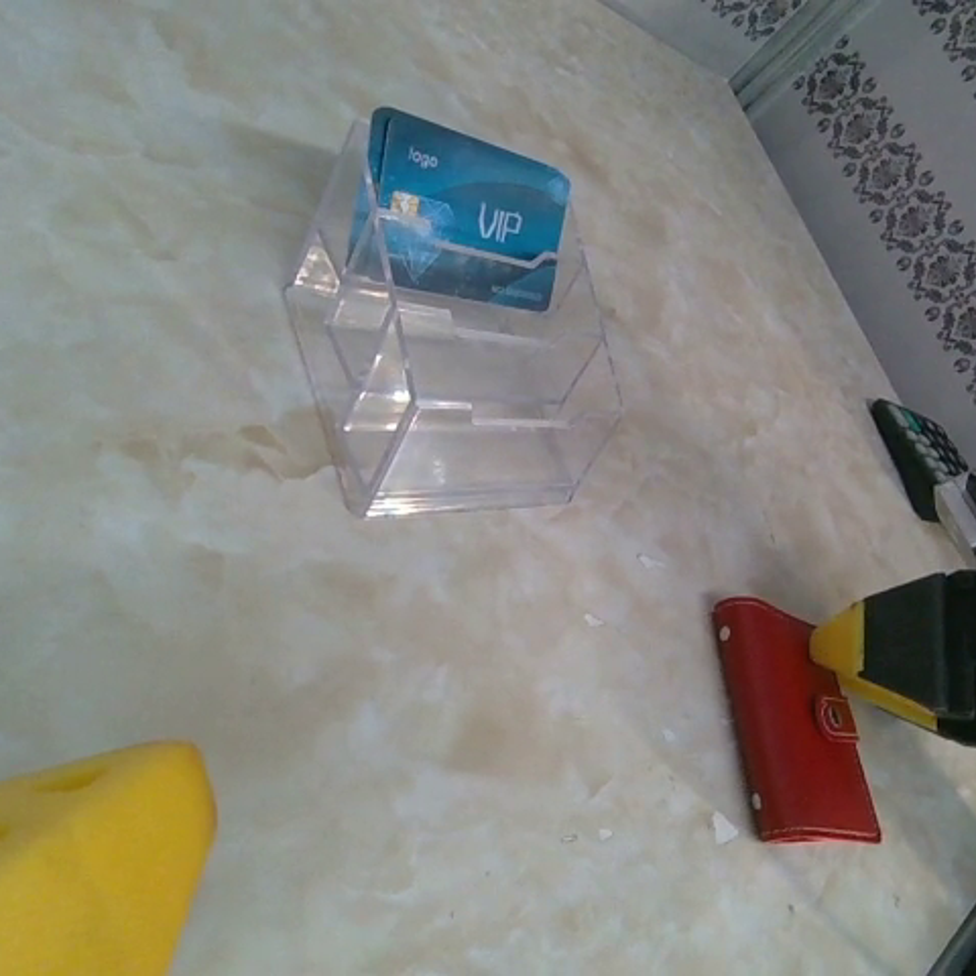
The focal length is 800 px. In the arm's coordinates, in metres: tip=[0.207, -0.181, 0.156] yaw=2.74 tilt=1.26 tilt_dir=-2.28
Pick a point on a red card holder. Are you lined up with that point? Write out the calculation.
Red card holder: at (796, 722)
Spot straight below the gripper: (166, 948)
Offset right in the picture: about 0.219 m
Offset up in the picture: about 0.108 m
Picture right, in the arm's axes = (cos(yaw), sin(yaw)) = (cos(2.74), sin(2.74)) = (-0.920, 0.391)
Picture up, in the arm's axes = (-sin(yaw), cos(yaw)) = (-0.391, -0.920)
Move = offset right * picture right + offset up * picture up = 0.219 * (-0.920, 0.391) + 0.108 * (-0.391, -0.920) = (-0.244, -0.014) m
New position = tip + move = (0.207, -0.181) + (-0.244, -0.014) = (-0.037, -0.195) m
Length of the move = sqrt((-0.244)^2 + (-0.014)^2) = 0.244 m
Lined up (within 0.02 m)? 0.244 >= 0.02, so no
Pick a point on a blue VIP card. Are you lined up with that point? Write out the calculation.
Blue VIP card: at (474, 214)
Spot straight below the gripper: (166, 948)
Offset right in the picture: about 0.012 m
Offset up in the picture: about 0.235 m
Picture right, in the arm's axes = (cos(yaw), sin(yaw)) = (cos(2.74), sin(2.74)) = (-0.920, 0.391)
Picture up, in the arm's axes = (-sin(yaw), cos(yaw)) = (-0.391, -0.920)
Move = offset right * picture right + offset up * picture up = 0.012 * (-0.920, 0.391) + 0.235 * (-0.391, -0.920) = (-0.103, -0.212) m
New position = tip + move = (0.207, -0.181) + (-0.103, -0.212) = (0.104, -0.393) m
Length of the move = sqrt((-0.103)^2 + (-0.212)^2) = 0.236 m
Lined up (within 0.02 m)? 0.236 >= 0.02, so no
